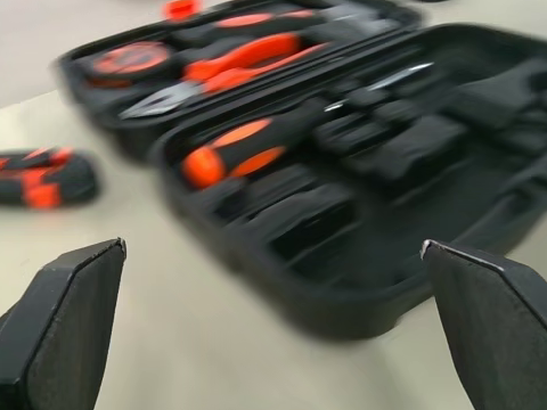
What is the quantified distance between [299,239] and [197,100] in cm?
10.3

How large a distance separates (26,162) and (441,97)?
233mm

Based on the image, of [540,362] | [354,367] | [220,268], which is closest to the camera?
[540,362]

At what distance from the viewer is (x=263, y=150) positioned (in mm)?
221

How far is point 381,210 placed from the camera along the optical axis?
0.21 metres

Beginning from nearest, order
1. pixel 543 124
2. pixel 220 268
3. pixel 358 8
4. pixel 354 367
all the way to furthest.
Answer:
pixel 354 367 → pixel 220 268 → pixel 543 124 → pixel 358 8

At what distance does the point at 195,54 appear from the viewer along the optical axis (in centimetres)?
31.1

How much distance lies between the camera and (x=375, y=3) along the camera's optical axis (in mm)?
374

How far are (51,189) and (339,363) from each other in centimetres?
16.3

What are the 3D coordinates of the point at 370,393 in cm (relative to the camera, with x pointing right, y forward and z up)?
(3.1, 14.4, -6.0)

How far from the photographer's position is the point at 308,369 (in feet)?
0.49

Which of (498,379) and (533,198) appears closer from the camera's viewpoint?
(498,379)

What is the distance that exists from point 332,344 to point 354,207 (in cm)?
6.1

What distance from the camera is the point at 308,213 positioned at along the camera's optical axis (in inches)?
7.15

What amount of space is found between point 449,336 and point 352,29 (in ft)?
0.95

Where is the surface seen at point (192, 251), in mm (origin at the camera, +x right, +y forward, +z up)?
(-36, 197, -20)

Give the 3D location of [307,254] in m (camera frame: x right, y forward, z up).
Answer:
(0.014, 0.186, -0.020)

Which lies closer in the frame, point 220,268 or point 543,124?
point 220,268

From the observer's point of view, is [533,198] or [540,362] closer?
[540,362]

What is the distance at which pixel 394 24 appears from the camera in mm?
343

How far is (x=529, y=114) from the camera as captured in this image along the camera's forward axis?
0.792ft

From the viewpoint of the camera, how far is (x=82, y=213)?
0.730 feet

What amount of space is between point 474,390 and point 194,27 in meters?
0.32
